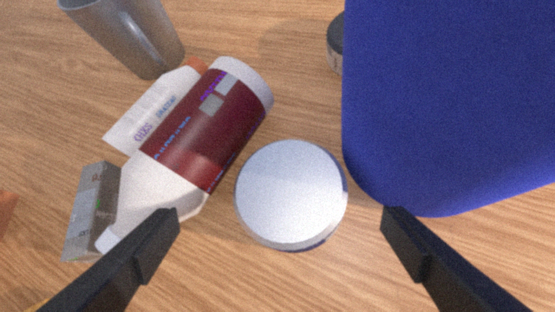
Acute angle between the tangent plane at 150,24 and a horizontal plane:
86 degrees
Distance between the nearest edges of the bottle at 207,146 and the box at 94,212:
20 mm
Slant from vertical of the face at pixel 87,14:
2 degrees
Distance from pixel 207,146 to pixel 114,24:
184 mm
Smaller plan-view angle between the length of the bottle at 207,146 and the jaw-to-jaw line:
58 degrees
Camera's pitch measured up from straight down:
29 degrees
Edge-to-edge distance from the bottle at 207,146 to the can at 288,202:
12 mm
